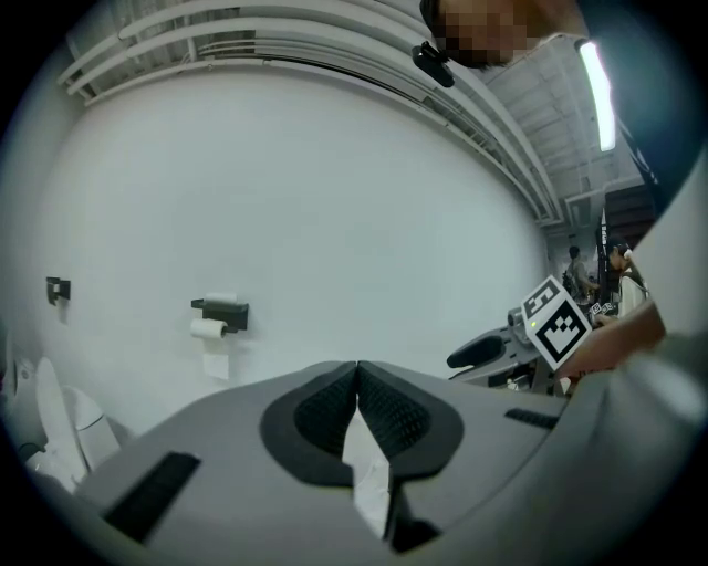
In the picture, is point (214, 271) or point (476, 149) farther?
point (476, 149)

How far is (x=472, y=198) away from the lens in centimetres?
102.6

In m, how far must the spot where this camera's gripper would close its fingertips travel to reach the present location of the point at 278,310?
0.536

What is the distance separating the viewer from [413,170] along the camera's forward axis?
81.9 cm

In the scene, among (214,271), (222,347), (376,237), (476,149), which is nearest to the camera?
(222,347)

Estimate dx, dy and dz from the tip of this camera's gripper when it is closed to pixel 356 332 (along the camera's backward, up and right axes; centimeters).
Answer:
(-55.0, -14.9, 0.5)

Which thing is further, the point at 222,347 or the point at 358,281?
the point at 358,281

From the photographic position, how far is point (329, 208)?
2.112 ft

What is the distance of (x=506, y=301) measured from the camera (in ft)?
3.673

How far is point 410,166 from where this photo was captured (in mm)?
816

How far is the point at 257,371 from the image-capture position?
525 mm

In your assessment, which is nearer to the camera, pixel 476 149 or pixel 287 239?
pixel 287 239

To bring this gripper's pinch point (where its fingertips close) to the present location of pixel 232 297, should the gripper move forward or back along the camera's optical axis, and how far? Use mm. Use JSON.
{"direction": "forward", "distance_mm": 355}

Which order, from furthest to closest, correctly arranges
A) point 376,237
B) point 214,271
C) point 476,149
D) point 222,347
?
point 476,149 > point 376,237 > point 214,271 > point 222,347

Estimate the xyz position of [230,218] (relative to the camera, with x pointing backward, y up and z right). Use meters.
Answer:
(-0.514, 0.238, -0.454)

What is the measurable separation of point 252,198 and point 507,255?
6.106ft

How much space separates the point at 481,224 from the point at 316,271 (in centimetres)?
123.4

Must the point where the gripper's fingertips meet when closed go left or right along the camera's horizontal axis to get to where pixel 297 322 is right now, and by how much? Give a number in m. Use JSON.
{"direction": "left", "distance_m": 0.215}

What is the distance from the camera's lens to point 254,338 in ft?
1.750

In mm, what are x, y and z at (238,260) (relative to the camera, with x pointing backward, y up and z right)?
(-525, 79, -410)

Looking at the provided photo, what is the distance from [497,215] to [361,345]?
5.290 ft

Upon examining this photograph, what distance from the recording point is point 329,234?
639 millimetres

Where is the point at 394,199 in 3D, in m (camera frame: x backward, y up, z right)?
(-0.756, 0.407, 0.200)

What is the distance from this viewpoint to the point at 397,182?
77.1cm

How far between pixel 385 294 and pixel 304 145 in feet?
2.526

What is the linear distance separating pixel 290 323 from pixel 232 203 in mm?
504

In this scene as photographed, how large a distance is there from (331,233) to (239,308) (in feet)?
1.394
